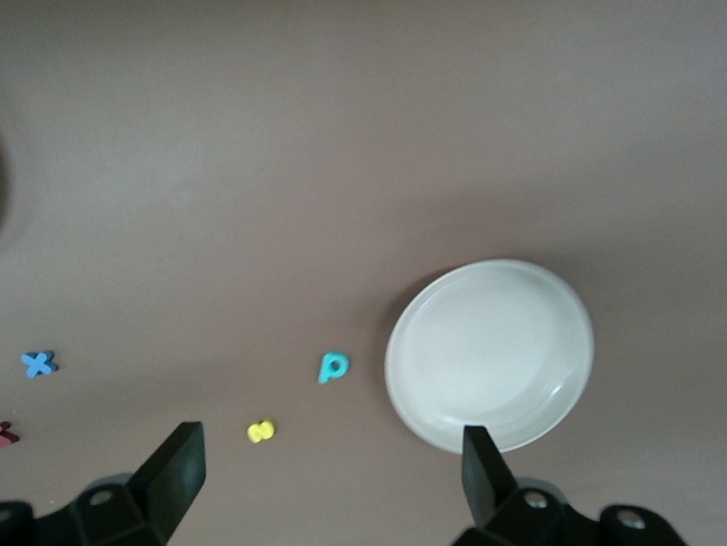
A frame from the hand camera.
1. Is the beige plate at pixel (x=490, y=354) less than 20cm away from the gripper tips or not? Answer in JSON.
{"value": false}
